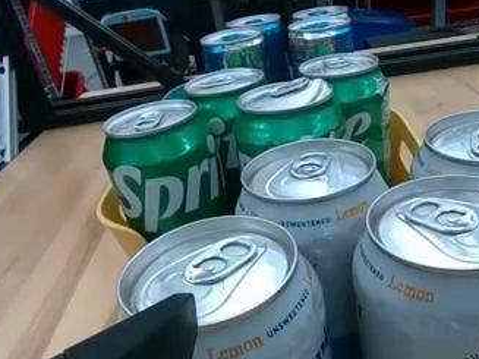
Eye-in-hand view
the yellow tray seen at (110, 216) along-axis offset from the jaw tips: 174 mm
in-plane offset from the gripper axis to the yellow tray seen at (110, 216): left: 131 mm, down: 38 mm
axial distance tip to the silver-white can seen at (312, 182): 82 mm
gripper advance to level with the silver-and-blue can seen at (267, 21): 353 mm
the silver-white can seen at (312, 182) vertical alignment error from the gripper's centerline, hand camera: up: 8 mm
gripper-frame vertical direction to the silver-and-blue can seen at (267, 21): up
